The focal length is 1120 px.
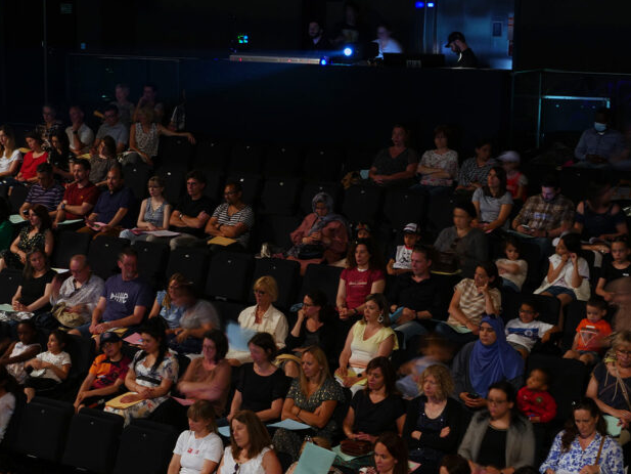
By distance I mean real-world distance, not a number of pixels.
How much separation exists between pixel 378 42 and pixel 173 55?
9.69ft

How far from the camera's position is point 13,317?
8.90 m

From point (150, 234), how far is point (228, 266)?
3.86ft

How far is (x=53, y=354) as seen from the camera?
8.10 m

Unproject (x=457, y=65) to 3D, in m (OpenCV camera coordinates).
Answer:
(1.66, -2.01, 13.18)

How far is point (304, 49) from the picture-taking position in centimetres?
1430

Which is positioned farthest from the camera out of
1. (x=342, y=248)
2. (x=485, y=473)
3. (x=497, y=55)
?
(x=497, y=55)

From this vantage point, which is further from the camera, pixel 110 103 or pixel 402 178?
pixel 110 103

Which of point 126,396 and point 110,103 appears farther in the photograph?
point 110,103

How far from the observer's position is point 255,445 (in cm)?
655

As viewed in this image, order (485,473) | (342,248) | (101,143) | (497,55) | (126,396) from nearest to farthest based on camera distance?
(485,473)
(126,396)
(342,248)
(101,143)
(497,55)

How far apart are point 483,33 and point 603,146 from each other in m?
3.59

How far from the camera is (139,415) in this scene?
297 inches

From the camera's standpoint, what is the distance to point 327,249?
9.38 meters

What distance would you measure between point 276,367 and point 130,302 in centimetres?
184

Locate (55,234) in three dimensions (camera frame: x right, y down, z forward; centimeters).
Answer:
(-235, -2, 1002)

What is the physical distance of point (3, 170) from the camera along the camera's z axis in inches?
473

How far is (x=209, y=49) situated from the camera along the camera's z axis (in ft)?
48.9

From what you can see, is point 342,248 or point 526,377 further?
point 342,248

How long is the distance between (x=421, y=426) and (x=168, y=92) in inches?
274

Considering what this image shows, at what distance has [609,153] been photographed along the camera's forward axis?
1051cm

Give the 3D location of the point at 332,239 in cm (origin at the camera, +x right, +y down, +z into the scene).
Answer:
(15, 2, 943)

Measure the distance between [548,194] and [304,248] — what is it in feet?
6.73
